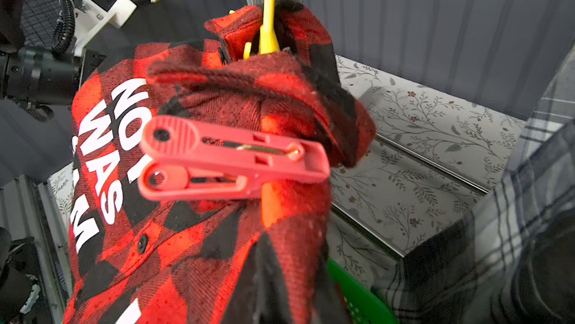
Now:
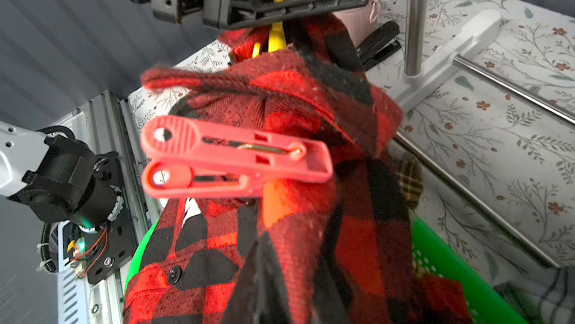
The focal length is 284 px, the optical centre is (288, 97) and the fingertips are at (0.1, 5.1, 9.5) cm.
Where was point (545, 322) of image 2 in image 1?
[390, 302]
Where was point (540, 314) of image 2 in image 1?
[387, 298]
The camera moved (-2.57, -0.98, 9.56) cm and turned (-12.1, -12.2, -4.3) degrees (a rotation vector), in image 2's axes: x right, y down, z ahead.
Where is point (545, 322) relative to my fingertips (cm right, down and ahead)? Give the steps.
Same point in image 1: (390, 302)
Lens distortion: small
Corrected for the turn = (390, 302) rotated by (12.1, 12.2, 4.3) degrees = (433, 244)
Disparity in x = 433 − 545 = -112 px
Pixels from centre = 433 − 288 = 145 px
Depth = (focal length × move right − pixels from centre × move ahead) ÷ disparity = (284 × (-2.57) − 145 × 9.56) ÷ (-112) = (-729.88 − 1386.2) ÷ (-112) = -2116.08 ÷ (-112) = 18.9 cm
Right of the camera ≈ 17.2 cm
Down from the camera ≈ 13.9 cm
From the fingertips = (right, down, depth) − fingertips = (17.2, 13.9, 18.9) − (0.1, 5.1, 9.5) = (17.1, 8.8, 9.4) cm
Between the fingers? no
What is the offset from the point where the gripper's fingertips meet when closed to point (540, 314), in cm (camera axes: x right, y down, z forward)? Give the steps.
Same point in image 1: (387, 298)
Lens distortion: small
Corrected for the turn = (387, 298) rotated by (12.1, 12.2, 4.3) degrees = (430, 240)
Disparity in x = 430 − 540 = -110 px
Pixels from centre = 430 − 288 = 142 px
Depth = (focal length × move right − pixels from centre × move ahead) ÷ disparity = (284 × (-2.57) − 142 × 9.56) ÷ (-110) = (-729.88 − 1357.52) ÷ (-110) = -2087.4 ÷ (-110) = 19.0 cm
Right of the camera ≈ 16.9 cm
Down from the camera ≈ 13.5 cm
From the fingertips = (right, down, depth) − fingertips = (16.9, 13.5, 19.0) − (0.1, 5.1, 9.5) = (16.8, 8.4, 9.5) cm
Between the fingers? no
